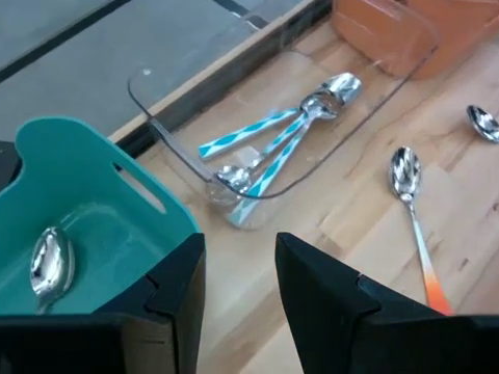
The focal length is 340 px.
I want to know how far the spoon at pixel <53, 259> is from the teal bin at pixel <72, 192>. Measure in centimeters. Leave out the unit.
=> 6.3
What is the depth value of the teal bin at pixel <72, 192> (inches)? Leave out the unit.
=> 12.6
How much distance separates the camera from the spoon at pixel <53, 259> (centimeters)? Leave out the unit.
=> 30.0
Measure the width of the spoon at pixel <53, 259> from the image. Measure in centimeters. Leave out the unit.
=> 3.9
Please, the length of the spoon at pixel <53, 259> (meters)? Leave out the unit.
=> 0.068
